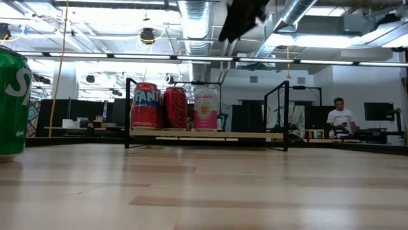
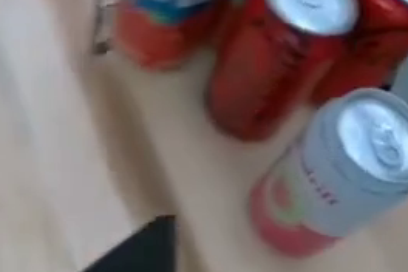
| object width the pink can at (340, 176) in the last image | 6.2 cm. |
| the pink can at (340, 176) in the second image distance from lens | 25.3 cm. |
